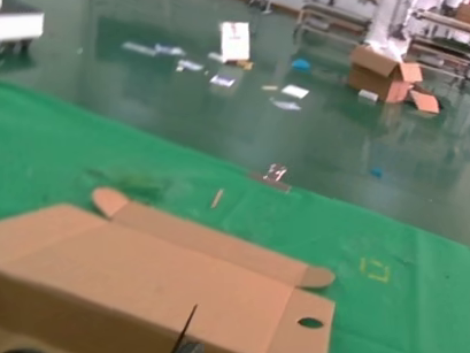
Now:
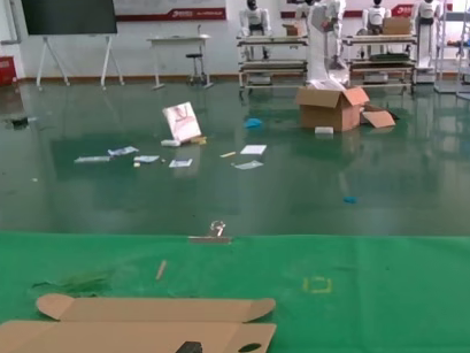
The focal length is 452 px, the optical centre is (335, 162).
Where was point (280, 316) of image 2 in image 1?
[335, 292]
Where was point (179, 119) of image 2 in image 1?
[233, 37]
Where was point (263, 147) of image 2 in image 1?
[305, 92]
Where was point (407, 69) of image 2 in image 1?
[465, 62]
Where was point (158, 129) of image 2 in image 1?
[206, 39]
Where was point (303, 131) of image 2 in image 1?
[347, 89]
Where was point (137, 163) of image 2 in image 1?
[180, 67]
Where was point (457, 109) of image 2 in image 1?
out of view
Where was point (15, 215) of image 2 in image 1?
[52, 79]
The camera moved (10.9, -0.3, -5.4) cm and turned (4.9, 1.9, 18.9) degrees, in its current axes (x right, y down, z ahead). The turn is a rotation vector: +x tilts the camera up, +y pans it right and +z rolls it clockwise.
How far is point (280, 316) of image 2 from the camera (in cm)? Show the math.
Same point in image 1: (335, 292)
Lens distortion: small
With the camera's turn undone = (335, 292) rotated by (-4.9, -1.9, -18.9) degrees = (370, 329)
Shift in x = 370 - 280 = 90 px
Pixels from centre = 370 - 335 = 35 px
Depth = (focal length × move right - pixels from centre × move ahead) / shift = (452 × 10.9 - 35 × (-5.4)) / 90 = (4926.8 - (-189)) / 90 = 5115.8 / 90 = 56.8 cm
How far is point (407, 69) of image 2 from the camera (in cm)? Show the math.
Same point in image 1: (465, 62)
Lens distortion: small
With the camera's turn undone = (465, 62) rotated by (-4.9, -1.9, -18.9) degrees = (415, 69)
Shift in x = 415 - 407 = 8 px, too small to triangulate
Depth ≈ 648.1 cm
